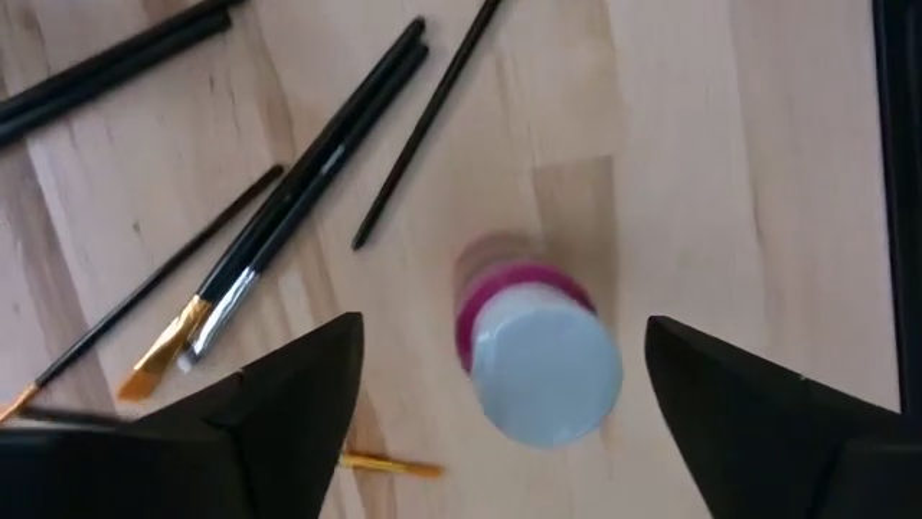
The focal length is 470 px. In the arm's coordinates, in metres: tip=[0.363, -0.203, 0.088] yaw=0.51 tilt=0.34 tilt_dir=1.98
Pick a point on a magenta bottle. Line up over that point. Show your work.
Magenta bottle: at (535, 353)
Where the gripper would land: (507, 344)
Error right in the picture ≈ 0.002 m
Error up in the picture ≈ 0.003 m
Picture right, in the arm's axes = (cos(yaw), sin(yaw)) = (cos(0.51), sin(0.51)) = (0.873, 0.488)
Picture up, in the arm's axes = (-sin(yaw), cos(yaw)) = (-0.488, 0.873)
Move = error right × picture right + error up × picture up = 0.002 × (0.873, 0.488) + 0.003 × (-0.488, 0.873) = (0.000, 0.004) m
Goal = tip + move = (0.363, -0.203) + (0.000, 0.004) = (0.363, -0.199) m
Length of the move = √(0.000² + 0.004²) = 0.004 m
Lined up before the move (within 0.02 m)? 0.004 < 0.02, so yes
